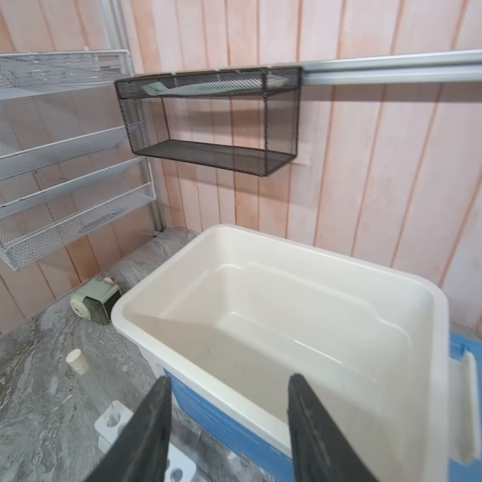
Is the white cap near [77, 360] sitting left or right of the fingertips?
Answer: Left, no doubt.
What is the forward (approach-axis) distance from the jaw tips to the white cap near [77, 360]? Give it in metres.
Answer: Still 0.133 m.
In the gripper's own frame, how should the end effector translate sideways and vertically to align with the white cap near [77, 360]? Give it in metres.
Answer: You'd move 0.153 m to the left and 0.143 m down.
